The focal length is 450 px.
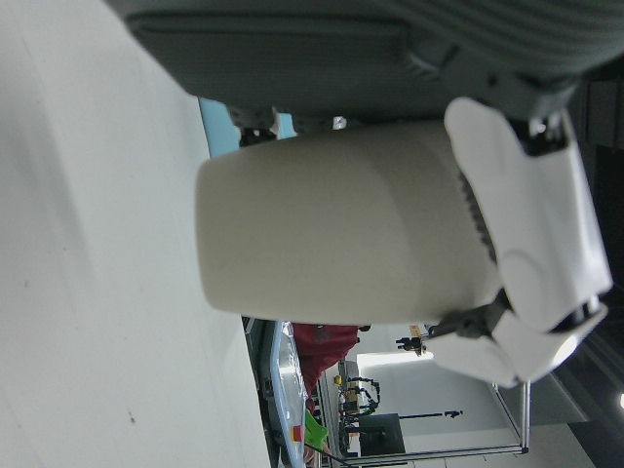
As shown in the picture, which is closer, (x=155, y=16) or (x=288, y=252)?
(x=155, y=16)

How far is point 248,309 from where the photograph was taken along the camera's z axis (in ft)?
0.44

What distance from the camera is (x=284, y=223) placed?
0.407 ft

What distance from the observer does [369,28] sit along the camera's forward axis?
78 mm

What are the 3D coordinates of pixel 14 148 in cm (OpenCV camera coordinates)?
(-14.9, -4.1, 22.3)

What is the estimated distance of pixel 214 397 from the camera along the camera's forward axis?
0.46m

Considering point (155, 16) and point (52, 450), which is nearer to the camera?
point (155, 16)

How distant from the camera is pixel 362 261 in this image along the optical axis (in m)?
0.12

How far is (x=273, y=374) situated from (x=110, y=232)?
1.680 feet

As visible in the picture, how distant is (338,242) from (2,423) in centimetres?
18.1

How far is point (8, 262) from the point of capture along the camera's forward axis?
210 millimetres

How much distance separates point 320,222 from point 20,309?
0.17 m

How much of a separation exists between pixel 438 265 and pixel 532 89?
0.173 ft

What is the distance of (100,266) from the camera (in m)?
0.29

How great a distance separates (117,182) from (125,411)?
155 mm

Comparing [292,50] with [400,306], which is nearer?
[292,50]

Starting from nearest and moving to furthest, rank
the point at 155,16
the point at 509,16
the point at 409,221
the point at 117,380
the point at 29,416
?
the point at 509,16, the point at 155,16, the point at 409,221, the point at 29,416, the point at 117,380

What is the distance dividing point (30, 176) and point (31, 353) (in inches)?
3.52

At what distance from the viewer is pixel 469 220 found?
0.349 feet

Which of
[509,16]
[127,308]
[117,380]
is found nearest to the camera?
[509,16]

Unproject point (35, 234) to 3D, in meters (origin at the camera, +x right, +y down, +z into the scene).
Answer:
(-0.143, 0.001, 0.231)

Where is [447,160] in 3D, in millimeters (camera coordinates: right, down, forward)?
(34, -18, 115)

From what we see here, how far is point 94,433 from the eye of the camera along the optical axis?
0.843 feet
